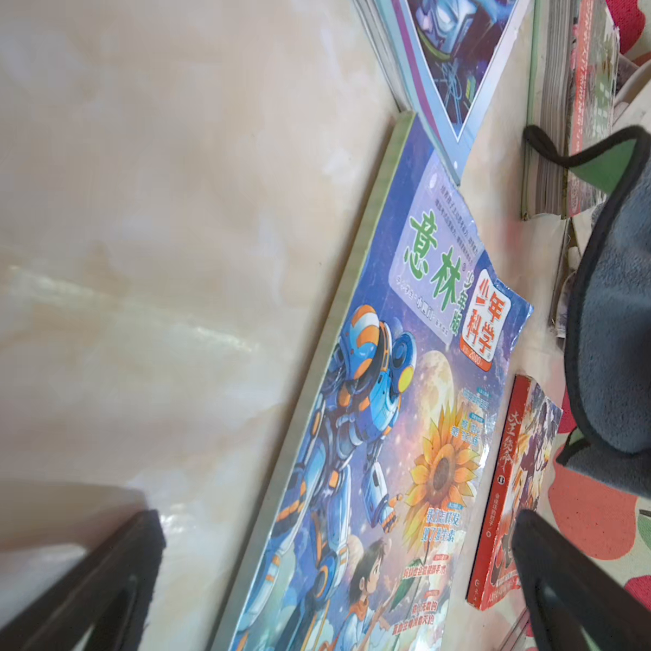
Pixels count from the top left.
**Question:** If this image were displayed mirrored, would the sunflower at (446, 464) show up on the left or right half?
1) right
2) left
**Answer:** 2

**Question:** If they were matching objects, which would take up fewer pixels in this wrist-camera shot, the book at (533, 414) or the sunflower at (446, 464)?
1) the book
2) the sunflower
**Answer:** 1

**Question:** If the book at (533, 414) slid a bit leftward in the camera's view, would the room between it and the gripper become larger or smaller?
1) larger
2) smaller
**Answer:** 2

